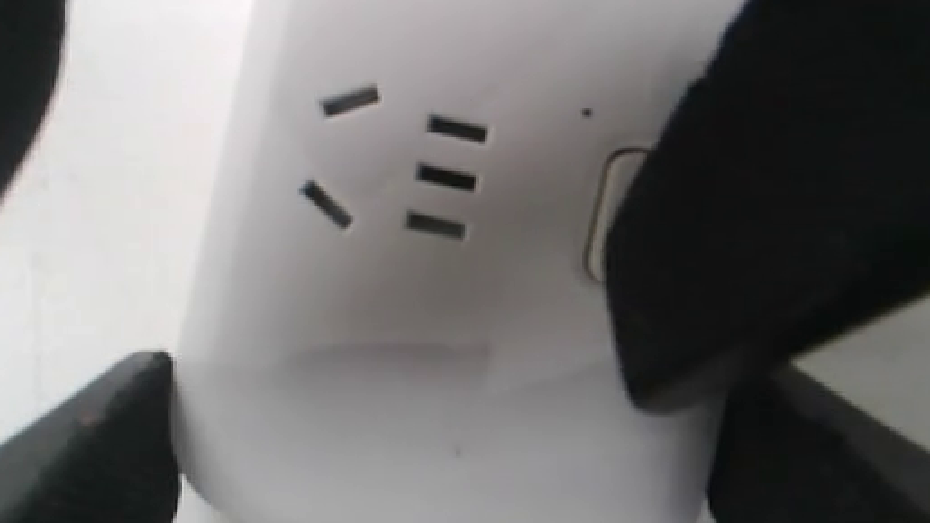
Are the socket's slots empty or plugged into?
The visible slots are empty, with nothing plugged into them.
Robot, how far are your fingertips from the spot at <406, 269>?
2.9 cm
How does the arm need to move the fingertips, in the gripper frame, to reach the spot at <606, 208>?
Right 1.9 cm, up 3.5 cm, back 0.0 cm
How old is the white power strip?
The photo can't show how old it is.
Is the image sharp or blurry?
Somewhat blurry
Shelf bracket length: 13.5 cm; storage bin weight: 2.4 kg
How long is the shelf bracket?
13.5 cm
